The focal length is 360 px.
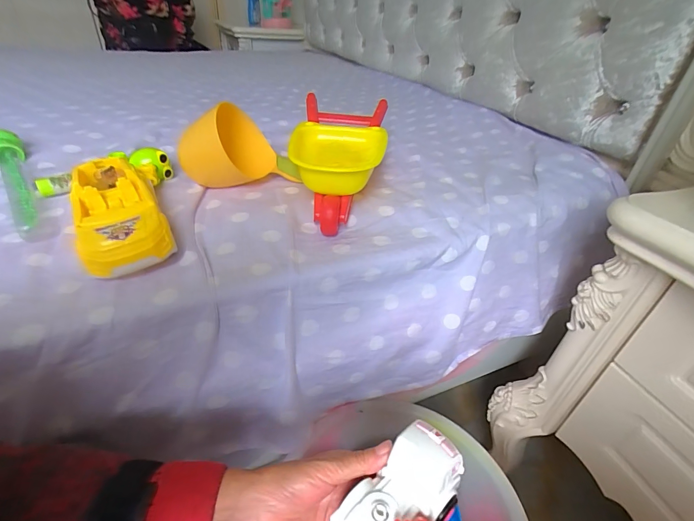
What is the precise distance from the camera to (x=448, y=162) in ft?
2.128

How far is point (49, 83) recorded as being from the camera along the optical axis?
876mm

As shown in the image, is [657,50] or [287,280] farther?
[657,50]

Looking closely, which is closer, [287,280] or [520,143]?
[287,280]

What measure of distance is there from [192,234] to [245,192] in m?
0.118

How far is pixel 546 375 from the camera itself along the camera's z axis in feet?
1.785

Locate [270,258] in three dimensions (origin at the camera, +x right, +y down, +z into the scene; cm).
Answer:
(-9.0, -0.2, 41.7)

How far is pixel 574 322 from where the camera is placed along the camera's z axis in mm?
478

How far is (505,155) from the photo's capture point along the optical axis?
68.3 centimetres

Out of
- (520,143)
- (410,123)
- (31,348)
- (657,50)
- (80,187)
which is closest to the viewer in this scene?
(31,348)

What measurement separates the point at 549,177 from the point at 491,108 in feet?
1.041

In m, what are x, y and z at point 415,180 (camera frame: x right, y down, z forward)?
(0.112, -0.131, 0.584)

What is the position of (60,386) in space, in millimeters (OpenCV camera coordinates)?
(-263, 116, 327)

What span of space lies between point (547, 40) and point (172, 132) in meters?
0.710

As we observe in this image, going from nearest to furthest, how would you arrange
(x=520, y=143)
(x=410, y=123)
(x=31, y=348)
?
(x=31, y=348), (x=520, y=143), (x=410, y=123)

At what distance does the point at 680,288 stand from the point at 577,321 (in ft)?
0.399

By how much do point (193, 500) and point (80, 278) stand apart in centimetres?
24.9

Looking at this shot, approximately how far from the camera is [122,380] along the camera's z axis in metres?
0.347

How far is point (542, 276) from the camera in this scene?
0.567 meters

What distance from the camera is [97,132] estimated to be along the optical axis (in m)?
0.636

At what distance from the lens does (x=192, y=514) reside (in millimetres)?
256

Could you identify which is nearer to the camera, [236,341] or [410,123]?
[236,341]

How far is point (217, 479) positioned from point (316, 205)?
12.49 inches
